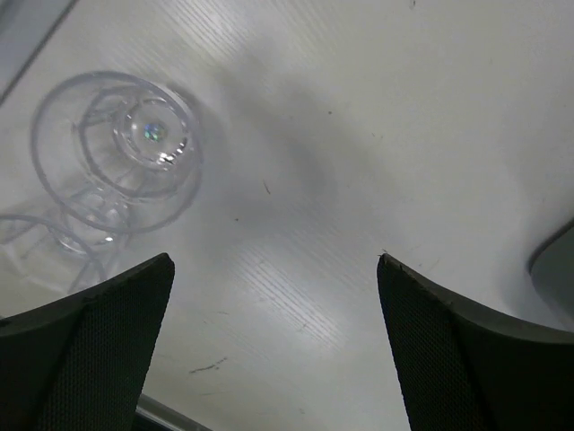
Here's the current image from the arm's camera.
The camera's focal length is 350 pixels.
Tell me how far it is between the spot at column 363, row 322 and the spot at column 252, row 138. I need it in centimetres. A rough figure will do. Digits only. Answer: 21
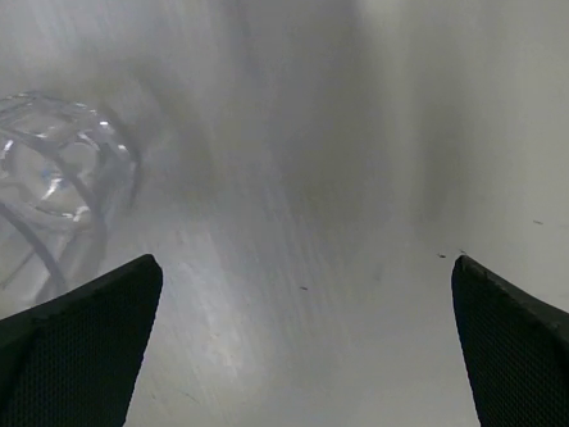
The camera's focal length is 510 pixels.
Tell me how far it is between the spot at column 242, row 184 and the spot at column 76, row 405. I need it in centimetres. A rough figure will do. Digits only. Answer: 13
